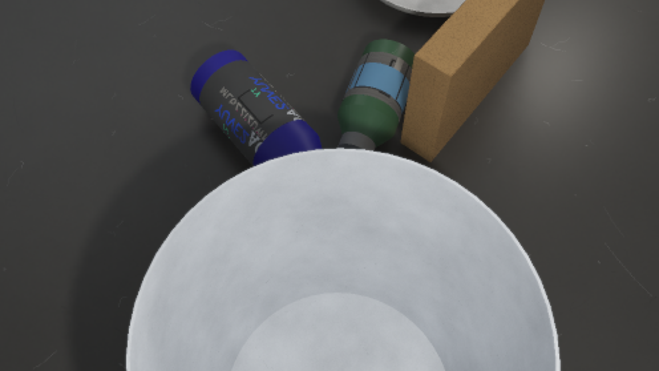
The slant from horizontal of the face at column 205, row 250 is 84 degrees.
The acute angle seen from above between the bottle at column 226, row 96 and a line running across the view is 51 degrees.
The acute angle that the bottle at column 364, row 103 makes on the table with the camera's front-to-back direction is 20 degrees.
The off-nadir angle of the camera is 28 degrees.
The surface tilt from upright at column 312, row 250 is 10 degrees.
